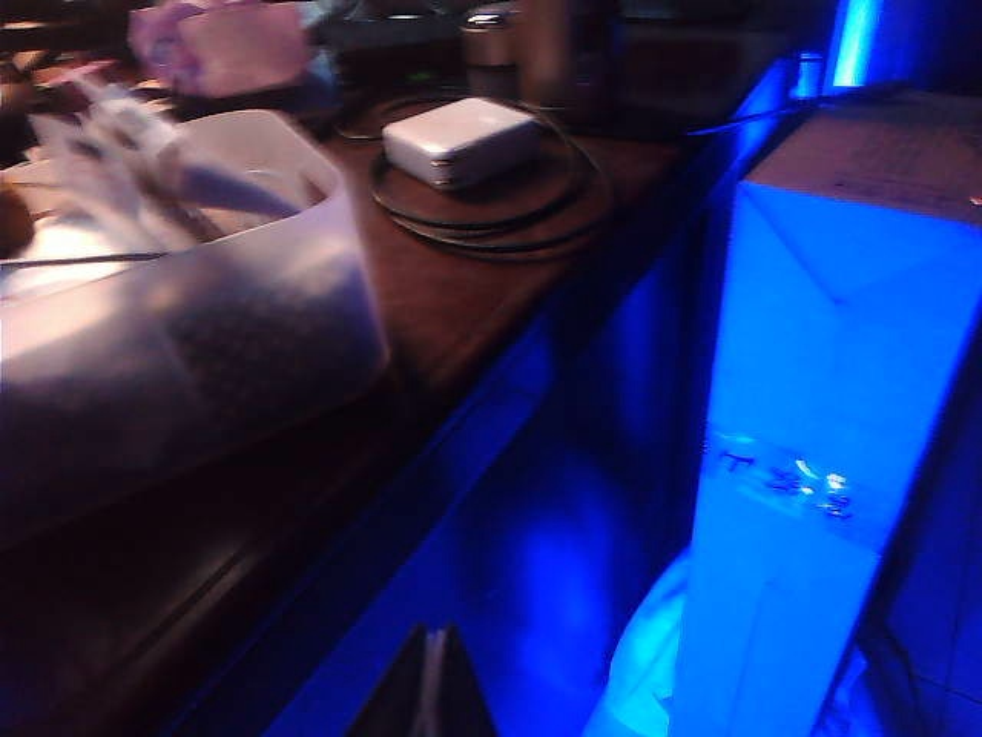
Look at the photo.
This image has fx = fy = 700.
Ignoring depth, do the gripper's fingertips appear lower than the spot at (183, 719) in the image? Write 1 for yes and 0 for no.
0

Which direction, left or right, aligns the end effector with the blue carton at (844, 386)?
right

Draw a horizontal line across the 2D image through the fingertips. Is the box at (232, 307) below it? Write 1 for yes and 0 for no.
0

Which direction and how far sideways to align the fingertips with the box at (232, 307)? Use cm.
left: 8.9cm

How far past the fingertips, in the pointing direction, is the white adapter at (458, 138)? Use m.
approximately 0.394m

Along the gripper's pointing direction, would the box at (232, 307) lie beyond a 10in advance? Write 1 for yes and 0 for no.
0

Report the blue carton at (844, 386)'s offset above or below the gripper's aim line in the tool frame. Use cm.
down: 11.8cm

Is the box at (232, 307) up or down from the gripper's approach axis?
down

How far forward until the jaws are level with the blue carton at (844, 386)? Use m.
approximately 0.247m

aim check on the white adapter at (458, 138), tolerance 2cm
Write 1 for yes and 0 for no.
0

